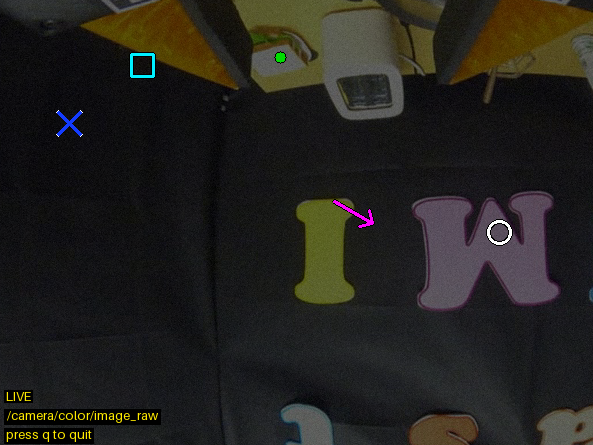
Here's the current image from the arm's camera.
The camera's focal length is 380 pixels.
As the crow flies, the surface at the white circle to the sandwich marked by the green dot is 0.705 m.
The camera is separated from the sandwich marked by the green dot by 0.652 m.
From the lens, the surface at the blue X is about 0.803 m away.
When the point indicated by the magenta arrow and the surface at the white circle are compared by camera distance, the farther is the point indicated by the magenta arrow.
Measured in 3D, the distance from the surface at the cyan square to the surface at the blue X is 0.309 m.
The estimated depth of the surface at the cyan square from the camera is 0.957 m.
